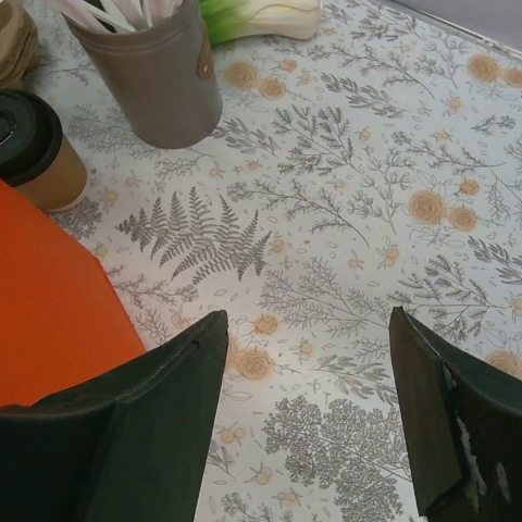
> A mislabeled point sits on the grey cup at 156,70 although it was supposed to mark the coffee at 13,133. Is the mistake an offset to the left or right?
right
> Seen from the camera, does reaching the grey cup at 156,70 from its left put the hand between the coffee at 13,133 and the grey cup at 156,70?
yes
